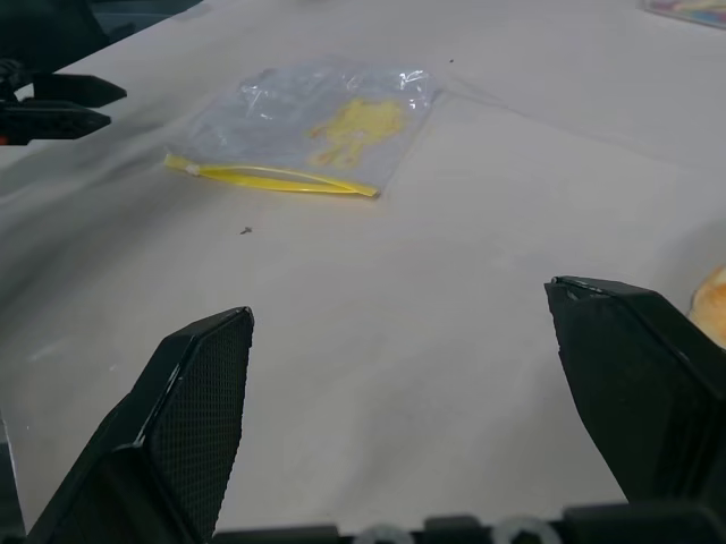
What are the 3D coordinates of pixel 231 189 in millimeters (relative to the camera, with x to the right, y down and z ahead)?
(-98, -63, 345)

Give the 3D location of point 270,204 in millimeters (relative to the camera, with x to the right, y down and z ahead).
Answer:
(-64, -48, 323)

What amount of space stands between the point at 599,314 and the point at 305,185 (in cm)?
27.0

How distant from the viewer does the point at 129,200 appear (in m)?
0.368

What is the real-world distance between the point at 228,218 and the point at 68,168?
22.7cm

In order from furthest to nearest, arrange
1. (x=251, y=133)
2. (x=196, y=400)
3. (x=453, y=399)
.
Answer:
(x=251, y=133) → (x=453, y=399) → (x=196, y=400)

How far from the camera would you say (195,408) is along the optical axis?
0.069 m

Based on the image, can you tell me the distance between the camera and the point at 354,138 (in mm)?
353

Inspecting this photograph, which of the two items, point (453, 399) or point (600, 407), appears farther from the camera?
point (453, 399)

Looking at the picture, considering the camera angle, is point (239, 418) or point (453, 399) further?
point (453, 399)

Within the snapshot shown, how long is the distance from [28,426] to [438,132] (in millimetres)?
320

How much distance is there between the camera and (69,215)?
0.373 m

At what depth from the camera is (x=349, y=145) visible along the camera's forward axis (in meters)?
0.348

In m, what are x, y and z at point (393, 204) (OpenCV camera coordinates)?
(0.022, -0.043, 0.292)

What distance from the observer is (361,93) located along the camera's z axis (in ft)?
1.293

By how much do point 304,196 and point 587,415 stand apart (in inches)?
10.37

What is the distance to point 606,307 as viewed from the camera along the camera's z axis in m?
0.075

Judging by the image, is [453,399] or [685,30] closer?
[453,399]

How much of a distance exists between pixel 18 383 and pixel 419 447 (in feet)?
0.793

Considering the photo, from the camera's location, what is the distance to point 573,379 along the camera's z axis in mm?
87

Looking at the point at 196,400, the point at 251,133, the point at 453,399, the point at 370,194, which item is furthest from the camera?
the point at 251,133

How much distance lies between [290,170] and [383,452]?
22.5 cm

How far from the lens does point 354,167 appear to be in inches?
12.98
